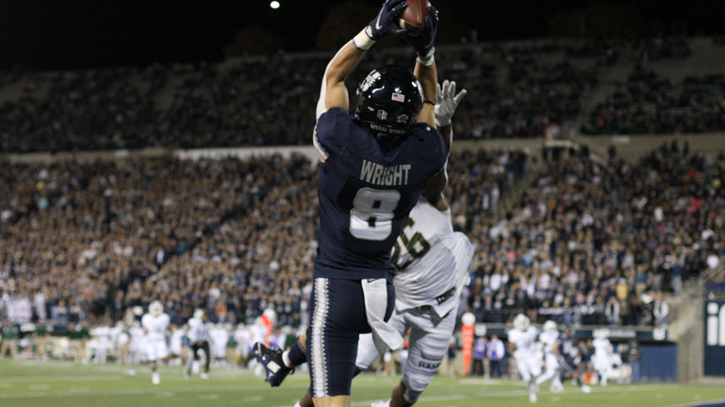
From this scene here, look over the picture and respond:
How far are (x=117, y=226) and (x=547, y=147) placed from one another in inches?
624

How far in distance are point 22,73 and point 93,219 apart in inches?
671

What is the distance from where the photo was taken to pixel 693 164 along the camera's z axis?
1202 inches

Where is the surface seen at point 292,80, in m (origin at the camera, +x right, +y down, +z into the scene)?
(-2.98, -5.26, 43.25)

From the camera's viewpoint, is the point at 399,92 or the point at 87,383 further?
the point at 87,383

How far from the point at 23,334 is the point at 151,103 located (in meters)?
15.0

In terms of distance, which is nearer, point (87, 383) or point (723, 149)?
point (87, 383)

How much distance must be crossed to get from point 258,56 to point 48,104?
1009 cm

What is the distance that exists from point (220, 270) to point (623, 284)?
44.1 feet

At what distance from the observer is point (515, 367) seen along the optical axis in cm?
2703

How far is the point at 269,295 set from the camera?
99.0 ft

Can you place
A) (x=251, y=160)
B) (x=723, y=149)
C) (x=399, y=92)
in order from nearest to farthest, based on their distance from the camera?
(x=399, y=92), (x=723, y=149), (x=251, y=160)

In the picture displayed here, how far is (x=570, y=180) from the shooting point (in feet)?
102

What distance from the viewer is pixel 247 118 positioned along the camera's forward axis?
41785mm

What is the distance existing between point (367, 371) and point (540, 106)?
41.6 feet

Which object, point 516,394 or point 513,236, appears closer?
point 516,394

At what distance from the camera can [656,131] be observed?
33120mm

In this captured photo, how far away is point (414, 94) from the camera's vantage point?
16.7 feet

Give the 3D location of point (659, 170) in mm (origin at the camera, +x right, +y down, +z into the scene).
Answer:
(9040, -1019, 30557)

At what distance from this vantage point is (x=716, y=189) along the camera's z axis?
95.0ft

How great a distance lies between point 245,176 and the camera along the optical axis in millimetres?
38063

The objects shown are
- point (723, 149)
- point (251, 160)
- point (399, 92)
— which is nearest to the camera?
point (399, 92)

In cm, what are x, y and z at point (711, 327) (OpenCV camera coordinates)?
(864, 307, 2484)
